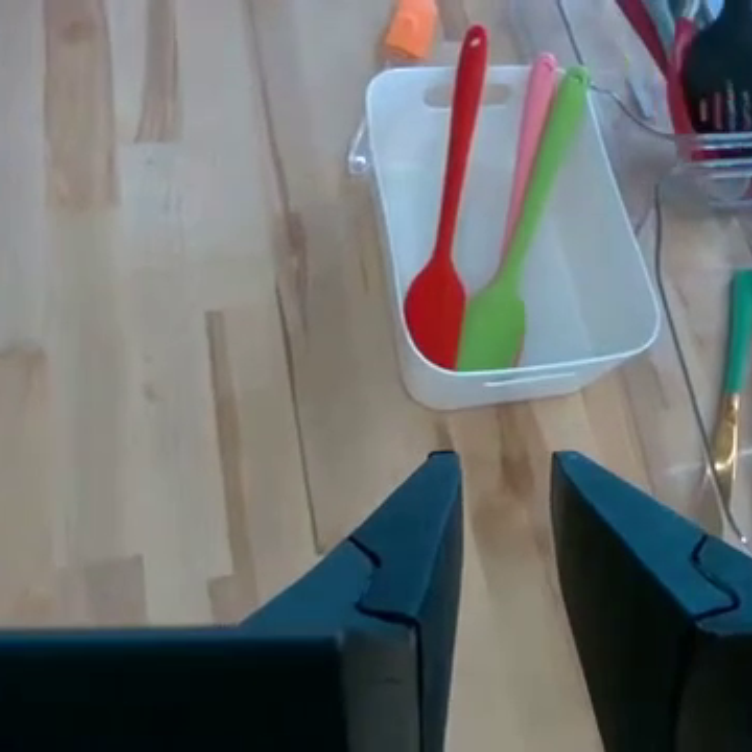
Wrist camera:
<question>Keeping the pink utensil at (533, 118) where it is, which way must the green-handled utensil at (738, 345) be moved to reach it, right or left?</question>
<answer>Left</answer>
<question>For a robot that picked up the black slotted spatula at (740, 80), which way would it carry it to reach the green spatula at (523, 232), left or right in the frame?</question>
<answer>Left</answer>
<question>If the gripper has to avoid the black slotted spatula at (740, 80), which way should it move vertically in the image, up or down?</question>
<answer>Down</answer>
<question>Is the gripper's alignment error with respect to the red spoon at (452, 209) at most 1 in? Write 1 for yes and 0 for no.</question>
<answer>1</answer>
<question>After the gripper moves 6 in in its pointing direction, are the fingertips short of the point level with the green spatula at (523, 232)? Write 1 for yes and 0 for no.</question>
<answer>1</answer>
<question>To get the green spatula at (523, 232) to the black slotted spatula at (740, 80), which way does it have to go in the frame: down or up?</question>
<answer>Up</answer>
